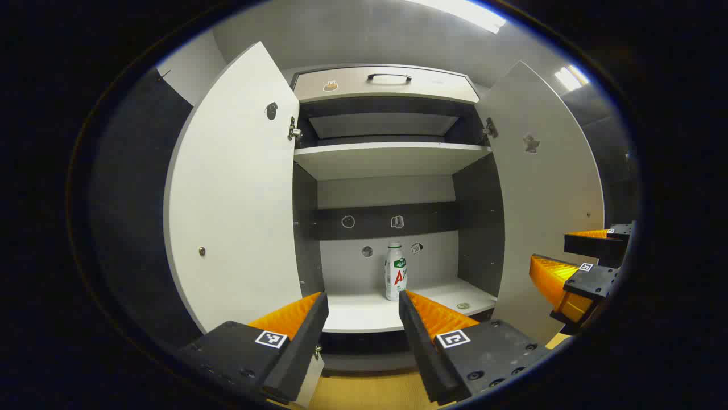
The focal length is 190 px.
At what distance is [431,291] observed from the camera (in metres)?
0.500

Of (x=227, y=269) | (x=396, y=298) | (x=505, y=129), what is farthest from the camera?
(x=396, y=298)

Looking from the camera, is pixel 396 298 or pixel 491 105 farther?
pixel 396 298

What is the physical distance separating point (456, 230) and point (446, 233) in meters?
0.045

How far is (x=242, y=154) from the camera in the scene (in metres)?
0.180

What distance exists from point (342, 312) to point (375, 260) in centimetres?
23.5

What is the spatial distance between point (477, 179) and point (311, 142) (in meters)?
0.507

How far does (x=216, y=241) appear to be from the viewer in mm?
134

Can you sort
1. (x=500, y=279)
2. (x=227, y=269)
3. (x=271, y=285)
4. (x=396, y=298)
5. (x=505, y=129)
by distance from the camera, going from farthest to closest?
(x=396, y=298), (x=500, y=279), (x=505, y=129), (x=271, y=285), (x=227, y=269)

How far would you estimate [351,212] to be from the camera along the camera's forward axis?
606 mm

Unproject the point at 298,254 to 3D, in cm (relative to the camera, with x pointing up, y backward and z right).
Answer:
(-11.9, -38.0, -14.3)

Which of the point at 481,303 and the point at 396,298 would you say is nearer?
the point at 481,303

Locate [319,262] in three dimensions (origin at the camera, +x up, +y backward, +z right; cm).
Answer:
(-20.6, -56.9, -14.1)

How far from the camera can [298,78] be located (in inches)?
14.22

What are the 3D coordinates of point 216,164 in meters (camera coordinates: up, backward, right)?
(0.051, -0.136, -0.148)

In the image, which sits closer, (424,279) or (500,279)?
(500,279)

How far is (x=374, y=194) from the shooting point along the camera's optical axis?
612mm

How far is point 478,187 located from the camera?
445 mm

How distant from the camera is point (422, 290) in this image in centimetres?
52.1

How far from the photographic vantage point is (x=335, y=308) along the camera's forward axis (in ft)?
1.486

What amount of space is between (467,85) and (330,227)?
0.685 meters

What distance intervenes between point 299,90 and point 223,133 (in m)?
0.336

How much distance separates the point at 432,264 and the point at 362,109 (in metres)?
0.612
